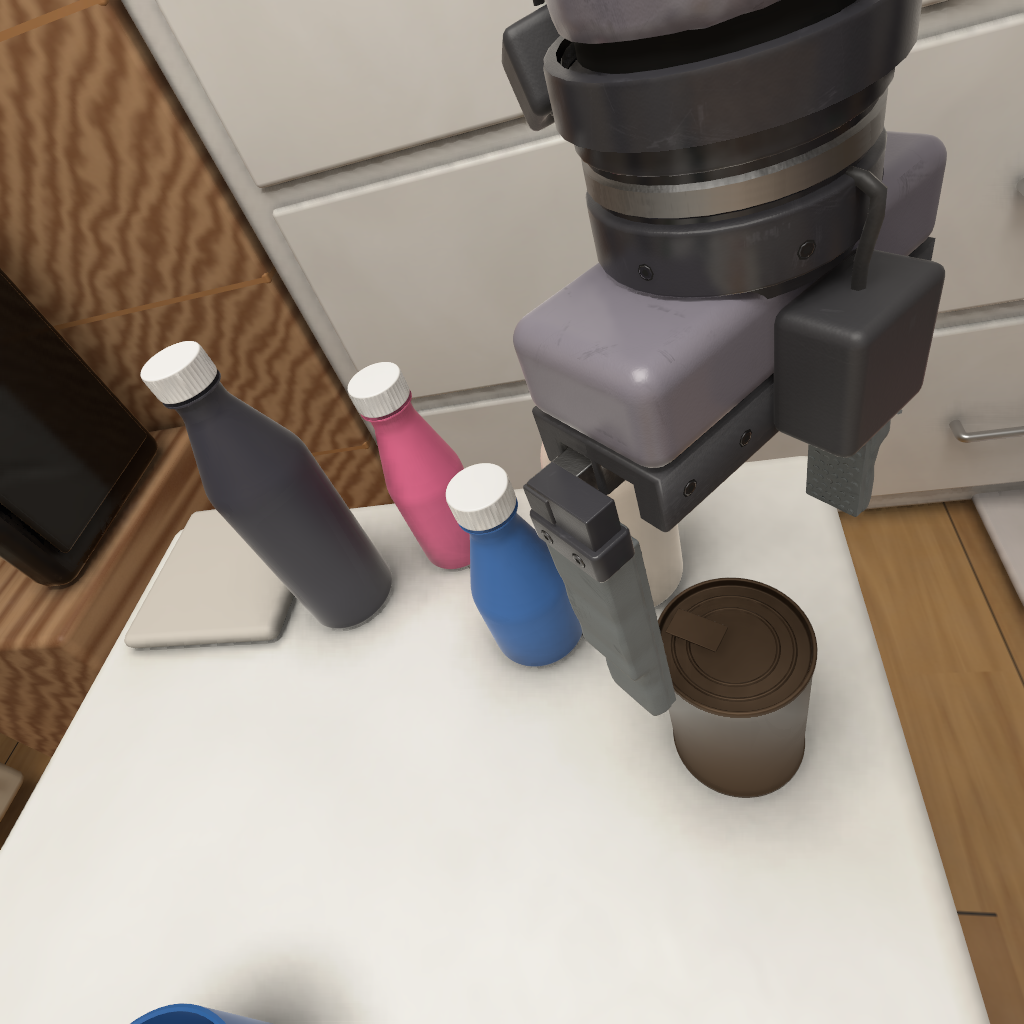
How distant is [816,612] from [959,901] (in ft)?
2.465

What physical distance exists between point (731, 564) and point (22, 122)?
1032 millimetres

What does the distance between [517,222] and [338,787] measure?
29.64 inches

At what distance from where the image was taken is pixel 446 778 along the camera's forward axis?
0.384 m

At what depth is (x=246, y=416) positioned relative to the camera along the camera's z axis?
36.9 centimetres

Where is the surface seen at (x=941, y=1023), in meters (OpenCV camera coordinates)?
(0.172, 0.204, 0.261)

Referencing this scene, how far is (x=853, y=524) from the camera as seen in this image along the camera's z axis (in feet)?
4.111

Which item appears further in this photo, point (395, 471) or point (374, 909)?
point (395, 471)

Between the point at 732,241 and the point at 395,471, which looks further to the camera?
the point at 395,471

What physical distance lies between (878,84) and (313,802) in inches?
16.54

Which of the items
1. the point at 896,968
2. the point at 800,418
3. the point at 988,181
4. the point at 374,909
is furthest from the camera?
the point at 988,181

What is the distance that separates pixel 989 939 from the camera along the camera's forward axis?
2.670ft

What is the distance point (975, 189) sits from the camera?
80.0 cm

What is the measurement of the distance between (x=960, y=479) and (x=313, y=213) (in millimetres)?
1156

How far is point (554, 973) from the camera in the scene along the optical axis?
0.307m

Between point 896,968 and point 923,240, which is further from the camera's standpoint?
point 896,968

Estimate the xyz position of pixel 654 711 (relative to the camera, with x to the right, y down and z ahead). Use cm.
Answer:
(5.2, 7.3, 23.9)

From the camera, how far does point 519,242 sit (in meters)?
0.908

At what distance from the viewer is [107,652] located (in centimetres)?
99.3

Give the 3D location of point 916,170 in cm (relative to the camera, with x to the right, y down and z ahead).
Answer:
(9.6, -8.1, 15.5)

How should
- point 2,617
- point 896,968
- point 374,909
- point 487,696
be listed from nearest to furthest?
point 896,968, point 374,909, point 487,696, point 2,617

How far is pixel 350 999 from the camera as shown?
32.3cm

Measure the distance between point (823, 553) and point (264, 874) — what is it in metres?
0.387
